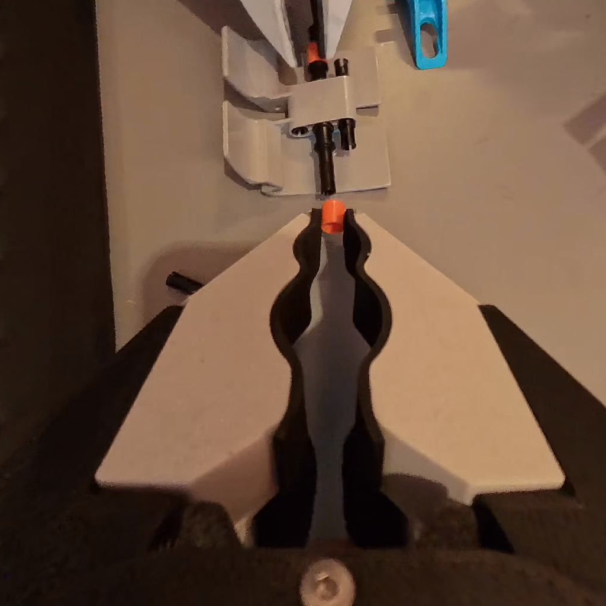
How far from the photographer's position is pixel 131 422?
7.4cm

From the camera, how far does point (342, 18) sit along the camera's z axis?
0.469ft

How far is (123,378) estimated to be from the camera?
8.1 centimetres

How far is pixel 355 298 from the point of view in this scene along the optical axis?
10.7 cm

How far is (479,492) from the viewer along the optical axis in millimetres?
64

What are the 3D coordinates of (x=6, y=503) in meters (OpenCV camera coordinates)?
(-0.037, 0.025, 0.066)

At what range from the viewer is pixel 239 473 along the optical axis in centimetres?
7.0

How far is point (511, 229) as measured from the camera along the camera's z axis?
15.8 cm

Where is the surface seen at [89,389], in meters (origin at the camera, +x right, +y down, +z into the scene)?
(-0.034, 0.013, 0.080)

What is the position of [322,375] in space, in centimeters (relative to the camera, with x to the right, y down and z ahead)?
(0.7, 2.2, 15.3)

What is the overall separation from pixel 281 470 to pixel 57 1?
0.172m

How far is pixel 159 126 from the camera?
167mm

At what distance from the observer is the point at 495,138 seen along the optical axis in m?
0.164
